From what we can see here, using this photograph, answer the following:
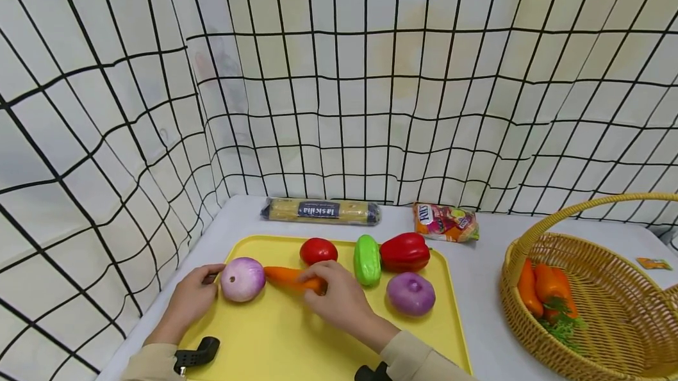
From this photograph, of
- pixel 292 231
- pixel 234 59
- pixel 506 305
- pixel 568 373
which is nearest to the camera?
pixel 568 373

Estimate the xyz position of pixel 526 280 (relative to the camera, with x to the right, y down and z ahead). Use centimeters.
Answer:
(32.2, 17.2, 53.2)

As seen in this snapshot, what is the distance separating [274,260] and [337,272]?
0.180 m

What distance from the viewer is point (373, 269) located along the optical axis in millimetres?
556

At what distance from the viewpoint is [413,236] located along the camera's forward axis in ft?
1.936

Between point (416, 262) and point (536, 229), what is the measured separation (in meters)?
0.216

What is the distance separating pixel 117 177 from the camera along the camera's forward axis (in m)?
0.413

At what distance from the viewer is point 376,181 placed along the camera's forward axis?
76.1cm

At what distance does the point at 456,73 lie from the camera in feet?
1.822

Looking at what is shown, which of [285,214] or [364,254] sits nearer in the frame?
[364,254]

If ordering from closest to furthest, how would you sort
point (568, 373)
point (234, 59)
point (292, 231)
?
point (568, 373) < point (234, 59) < point (292, 231)

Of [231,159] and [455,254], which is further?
[231,159]

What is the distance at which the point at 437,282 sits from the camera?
0.572 meters

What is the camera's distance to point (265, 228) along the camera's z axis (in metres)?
0.694

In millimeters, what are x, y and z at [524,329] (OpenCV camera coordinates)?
(278, 233, 468)

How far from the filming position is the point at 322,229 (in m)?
0.688

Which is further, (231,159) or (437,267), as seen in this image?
(231,159)

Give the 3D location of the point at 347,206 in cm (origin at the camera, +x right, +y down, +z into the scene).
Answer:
(2.0, 4.1, 71.3)

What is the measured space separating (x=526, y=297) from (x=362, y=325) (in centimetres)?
28.9

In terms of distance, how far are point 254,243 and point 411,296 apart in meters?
0.326

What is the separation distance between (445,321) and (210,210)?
21.35 inches

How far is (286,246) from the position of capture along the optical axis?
0.631m

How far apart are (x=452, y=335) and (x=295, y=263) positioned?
0.302 meters
